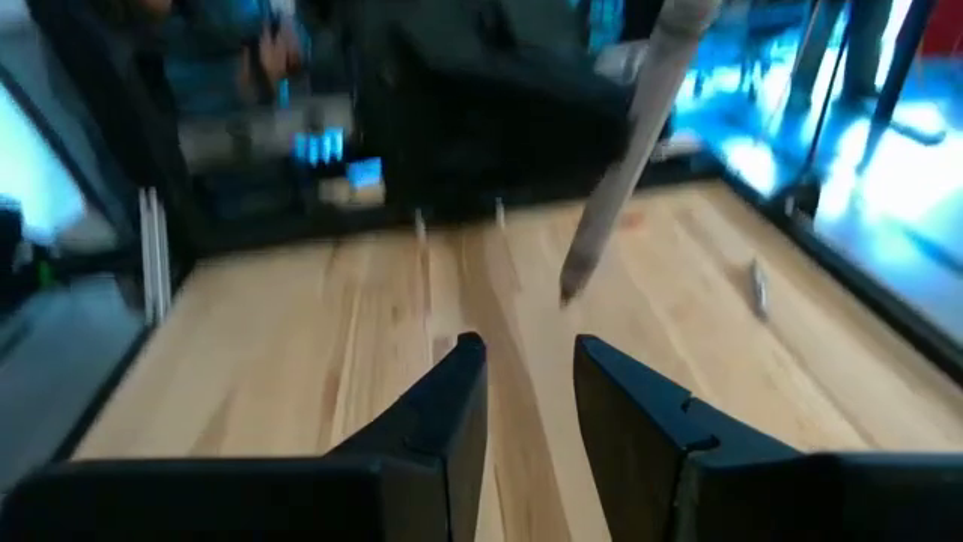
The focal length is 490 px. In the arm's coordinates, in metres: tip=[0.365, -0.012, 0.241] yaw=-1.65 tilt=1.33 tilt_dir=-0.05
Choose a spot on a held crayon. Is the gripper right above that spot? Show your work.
Held crayon: pixel (637, 148)
Where the gripper would land: below the image
Offset right in the image ≈ 0.025 m
Offset up in the image ≈ 0.019 m
Image right, in the arm's axes = (cos(yaw), sin(yaw)) = (cos(-1.65), sin(-1.65)) = (-0.079, -0.997)
Image up, in the arm's axes = (-sin(yaw), cos(yaw)) = (0.997, -0.079)
Move = offset right * image right + offset up * image up = 0.025 * (-0.079, -0.997) + 0.019 * (0.997, -0.079) = (0.017, -0.026) m
Target = tip + move = (0.365, -0.012) + (0.017, -0.026) = (0.382, -0.038) m
Distance to move = sqrt(0.017^2 + (-0.026)^2) = 0.031 m
Lined up (within 0.02 m)? 0.031 >= 0.02, so no
